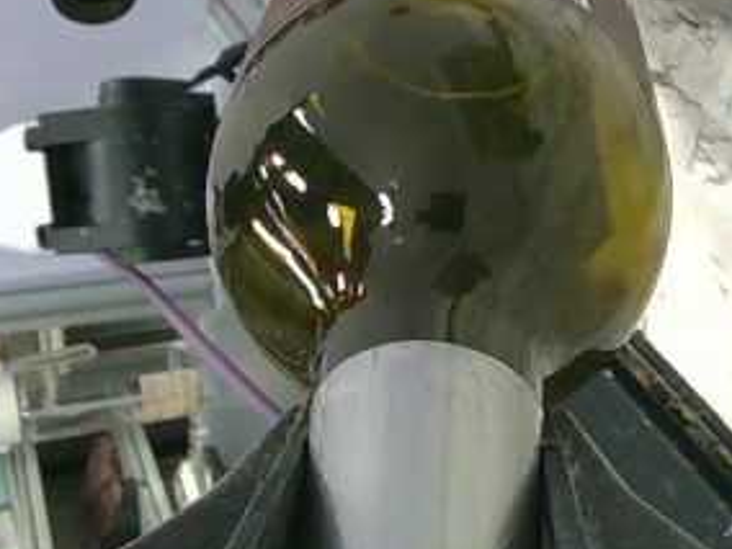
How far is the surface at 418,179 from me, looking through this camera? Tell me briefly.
The camera is separated from the surface at 418,179 by 130 millimetres.

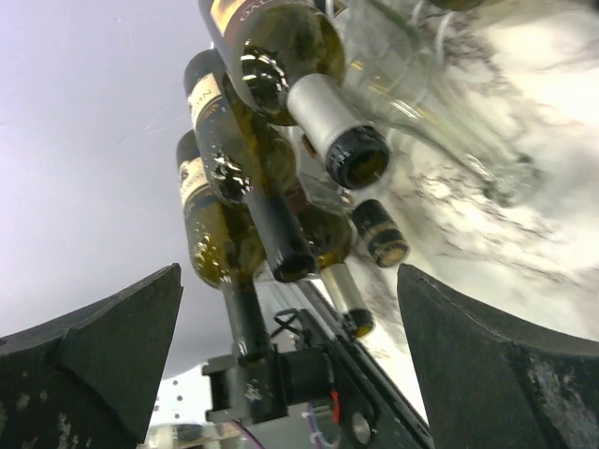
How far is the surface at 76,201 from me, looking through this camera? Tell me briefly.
The camera is separated from the surface at 76,201 by 549 millimetres.

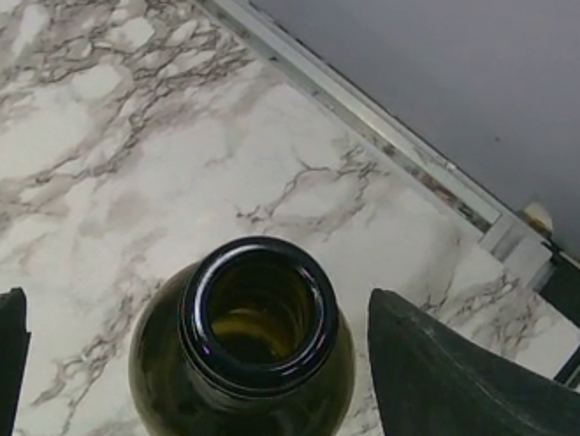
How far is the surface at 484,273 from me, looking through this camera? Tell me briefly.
The camera is separated from the surface at 484,273 by 430 millimetres.

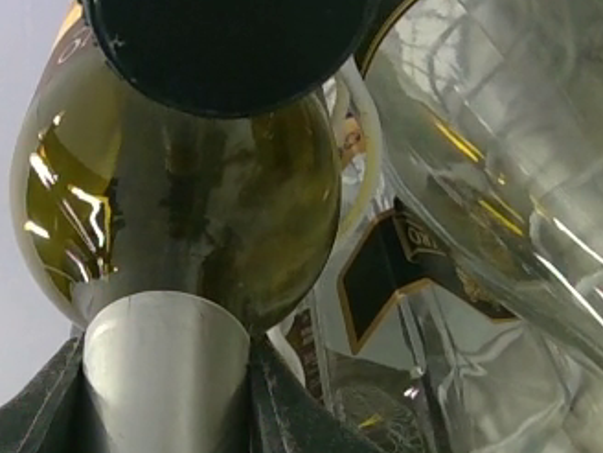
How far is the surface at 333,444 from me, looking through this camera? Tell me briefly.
The camera is separated from the surface at 333,444 by 91 millimetres.

